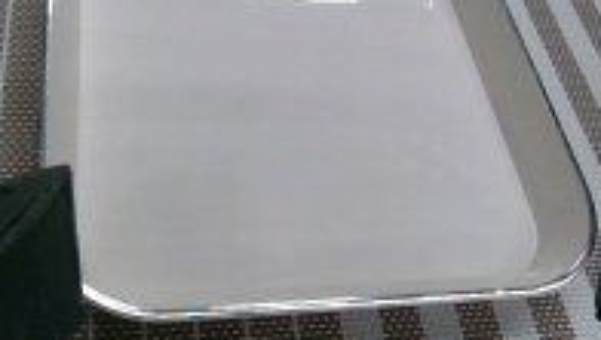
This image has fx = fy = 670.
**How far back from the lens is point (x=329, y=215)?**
~19.2 cm.

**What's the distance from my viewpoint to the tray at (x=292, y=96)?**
~21.3 cm.

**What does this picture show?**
It shows a close view of a pale, metallic-looking tray on a brown and grey striped surface, with a dark shape at the left edge.

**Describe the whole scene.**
A shiny, light grey tray with rounded corners and a bright rim fills most of the view, and the part of it in view looks empty. It rests on a surface with a striped pattern of brown and pale grey. A dark, blocky shape juts in at the lower left edge, and it is probably part of the gripper.

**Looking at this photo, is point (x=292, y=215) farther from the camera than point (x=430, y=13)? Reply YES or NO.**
NO.

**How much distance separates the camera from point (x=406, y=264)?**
~18.9 cm.

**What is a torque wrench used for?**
It is used to tighten a bolt or nut to a set amount of turning force.

